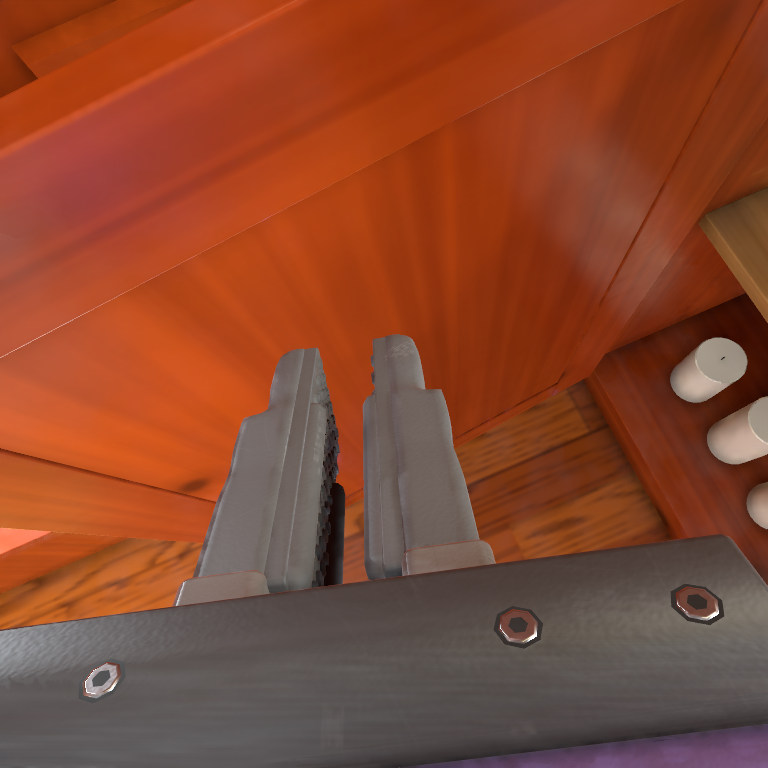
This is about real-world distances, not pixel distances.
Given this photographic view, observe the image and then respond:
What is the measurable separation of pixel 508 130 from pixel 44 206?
188 mm

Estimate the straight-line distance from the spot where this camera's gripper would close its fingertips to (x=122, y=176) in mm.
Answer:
103

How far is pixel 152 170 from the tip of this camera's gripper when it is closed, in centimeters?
10.0

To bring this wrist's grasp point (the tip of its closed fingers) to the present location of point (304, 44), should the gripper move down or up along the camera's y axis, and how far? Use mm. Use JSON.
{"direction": "up", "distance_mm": 101}

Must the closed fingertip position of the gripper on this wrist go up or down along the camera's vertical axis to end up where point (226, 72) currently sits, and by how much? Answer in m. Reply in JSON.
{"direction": "up", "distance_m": 0.091}

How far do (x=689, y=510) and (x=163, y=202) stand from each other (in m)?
0.837

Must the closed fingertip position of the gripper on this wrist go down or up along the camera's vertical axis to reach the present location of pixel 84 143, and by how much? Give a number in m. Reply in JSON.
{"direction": "up", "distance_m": 0.070}

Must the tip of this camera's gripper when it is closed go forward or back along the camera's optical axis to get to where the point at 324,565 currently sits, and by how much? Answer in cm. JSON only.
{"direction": "back", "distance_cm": 4.5}

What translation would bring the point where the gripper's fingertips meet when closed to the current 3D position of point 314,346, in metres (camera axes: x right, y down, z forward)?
(-0.035, -0.024, 0.201)

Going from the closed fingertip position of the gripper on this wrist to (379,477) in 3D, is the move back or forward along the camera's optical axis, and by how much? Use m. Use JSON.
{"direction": "back", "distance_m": 0.055}

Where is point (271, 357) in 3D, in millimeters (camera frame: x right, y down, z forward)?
(-66, -15, 340)

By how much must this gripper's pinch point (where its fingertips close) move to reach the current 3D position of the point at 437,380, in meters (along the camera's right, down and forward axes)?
(0.057, -0.004, 0.384)

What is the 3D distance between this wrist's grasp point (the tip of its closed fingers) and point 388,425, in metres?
0.044

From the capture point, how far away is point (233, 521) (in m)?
0.093

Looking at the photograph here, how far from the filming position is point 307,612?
0.064 meters

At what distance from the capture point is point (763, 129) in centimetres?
43.7

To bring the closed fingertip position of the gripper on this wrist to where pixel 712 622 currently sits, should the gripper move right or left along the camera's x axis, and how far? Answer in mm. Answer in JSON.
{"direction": "right", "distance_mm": 39}

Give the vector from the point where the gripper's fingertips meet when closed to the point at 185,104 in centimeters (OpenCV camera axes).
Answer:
(-5.0, -8.3, 1.7)

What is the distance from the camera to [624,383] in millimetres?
884

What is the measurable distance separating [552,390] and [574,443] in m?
0.137
